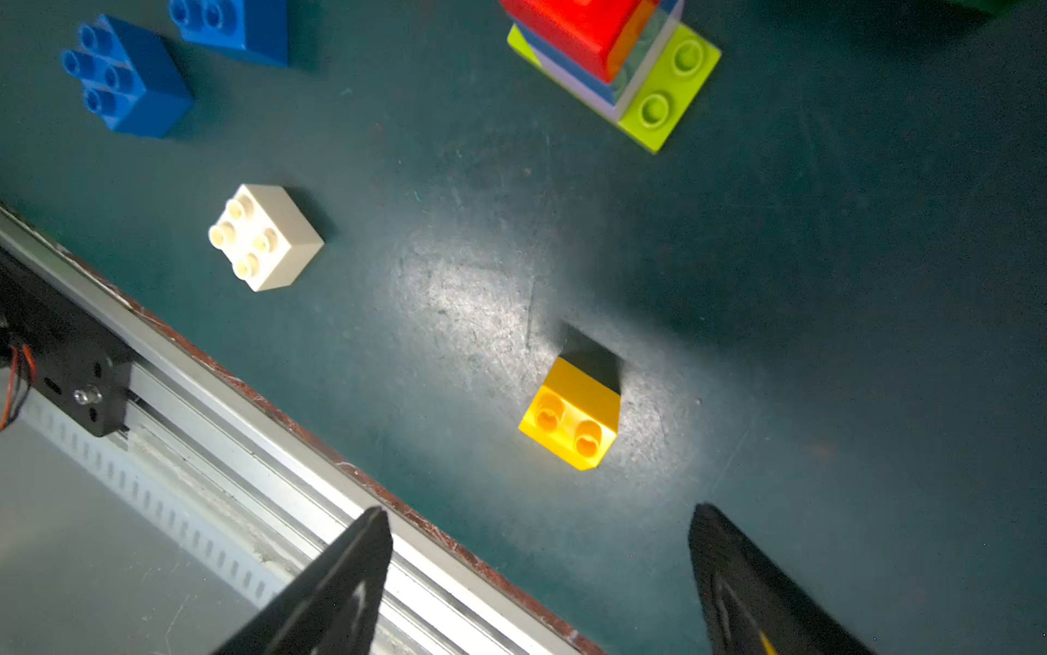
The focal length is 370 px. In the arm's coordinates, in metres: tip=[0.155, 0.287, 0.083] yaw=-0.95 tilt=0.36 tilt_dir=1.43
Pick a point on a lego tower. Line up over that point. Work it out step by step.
Lego tower: at (619, 51)
Spot straight below the gripper: (563, 444)
Offset right in the picture: about 0.016 m
Offset up in the picture: about 0.109 m
Picture right, in the arm's axes = (cos(yaw), sin(yaw)) = (cos(-0.95), sin(-0.95)) = (0.582, -0.813)
Picture up, in the arm's axes = (-sin(yaw), cos(yaw)) = (0.813, 0.582)
Move = offset right * picture right + offset up * picture up = 0.016 * (0.582, -0.813) + 0.109 * (0.813, 0.582) = (0.098, 0.050) m
Target = tip + move = (0.155, 0.287) + (0.098, 0.050) = (0.253, 0.337) m
Distance to move = sqrt(0.098^2 + 0.050^2) = 0.110 m
Already lined up (within 0.02 m)? 0.110 >= 0.02, so no
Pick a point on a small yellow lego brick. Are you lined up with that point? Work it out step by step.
Small yellow lego brick: at (572, 412)
Spot straight below the gripper: (563, 444)
Offset right in the picture: about 0.003 m
Offset up in the picture: about 0.011 m
Picture right, in the arm's axes = (cos(yaw), sin(yaw)) = (cos(-0.95), sin(-0.95)) = (0.582, -0.813)
Picture up, in the arm's axes = (-sin(yaw), cos(yaw)) = (0.813, 0.582)
Move = offset right * picture right + offset up * picture up = 0.003 * (0.582, -0.813) + 0.011 * (0.813, 0.582) = (0.011, 0.004) m
Target = tip + move = (0.155, 0.287) + (0.011, 0.004) = (0.166, 0.291) m
Distance to move = sqrt(0.011^2 + 0.004^2) = 0.012 m
Lined up (within 0.02 m)? 0.012 < 0.02, so yes
